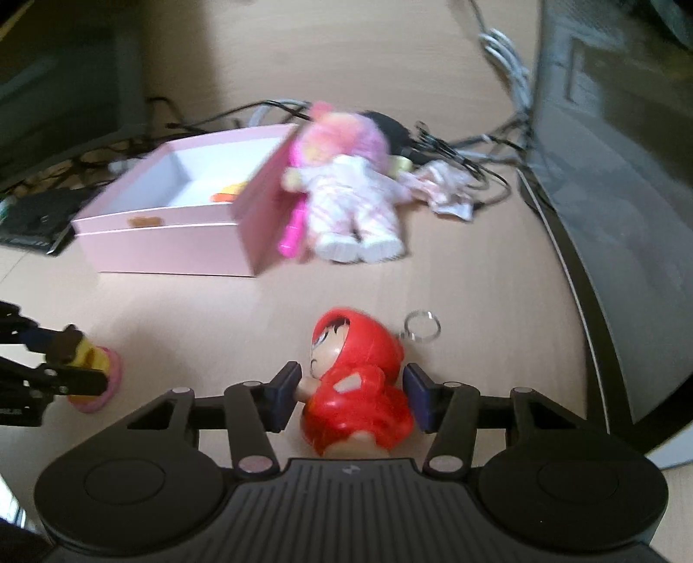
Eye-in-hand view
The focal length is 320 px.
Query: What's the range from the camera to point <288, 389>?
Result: Its depth is about 11.1 centimeters.
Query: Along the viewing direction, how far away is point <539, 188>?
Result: It's 27.6 centimeters away.
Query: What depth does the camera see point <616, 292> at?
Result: It's 14.2 centimeters away.
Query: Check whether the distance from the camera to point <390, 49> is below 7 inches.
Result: No.
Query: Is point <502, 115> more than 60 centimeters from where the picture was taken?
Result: No.
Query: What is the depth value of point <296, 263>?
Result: Close to 25.9 centimeters.
